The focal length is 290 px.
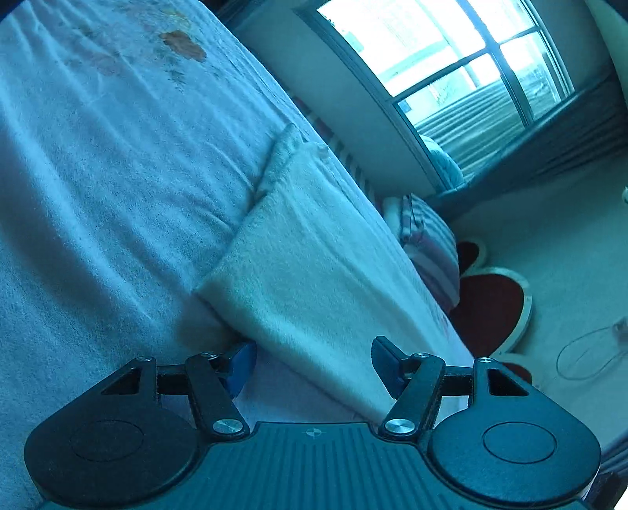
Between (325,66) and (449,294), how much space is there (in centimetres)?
153.5

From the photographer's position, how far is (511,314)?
4.446 ft

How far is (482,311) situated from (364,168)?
3.908ft

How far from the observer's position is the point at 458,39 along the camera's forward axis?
1288mm

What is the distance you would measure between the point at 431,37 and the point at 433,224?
128.5cm

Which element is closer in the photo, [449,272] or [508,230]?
[449,272]

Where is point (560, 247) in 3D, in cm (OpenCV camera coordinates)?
(160.9, -16.0, 140.8)

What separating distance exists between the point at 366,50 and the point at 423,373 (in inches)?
81.36

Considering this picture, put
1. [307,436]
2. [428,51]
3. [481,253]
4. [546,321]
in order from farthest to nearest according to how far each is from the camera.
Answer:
[481,253] → [428,51] → [546,321] → [307,436]

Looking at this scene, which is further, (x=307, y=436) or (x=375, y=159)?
(x=375, y=159)

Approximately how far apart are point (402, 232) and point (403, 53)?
48.34 inches

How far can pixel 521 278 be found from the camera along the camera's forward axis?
143.2 centimetres

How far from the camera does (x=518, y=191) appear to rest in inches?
67.20

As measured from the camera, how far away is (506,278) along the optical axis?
60.11 inches

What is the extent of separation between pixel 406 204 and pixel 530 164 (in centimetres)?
103.8

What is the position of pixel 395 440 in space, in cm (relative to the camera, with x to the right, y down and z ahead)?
(1.9, 4.0, 5.9)

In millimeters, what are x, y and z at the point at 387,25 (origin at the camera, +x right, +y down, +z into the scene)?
(473, -1591, 1344)

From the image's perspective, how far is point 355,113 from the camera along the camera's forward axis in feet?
5.484

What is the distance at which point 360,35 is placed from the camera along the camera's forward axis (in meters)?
1.428

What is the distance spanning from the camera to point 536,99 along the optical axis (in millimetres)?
1373

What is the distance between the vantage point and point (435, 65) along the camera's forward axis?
57.20 inches

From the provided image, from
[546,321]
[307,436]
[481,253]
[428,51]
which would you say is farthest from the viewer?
[481,253]

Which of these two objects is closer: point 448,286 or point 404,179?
point 448,286
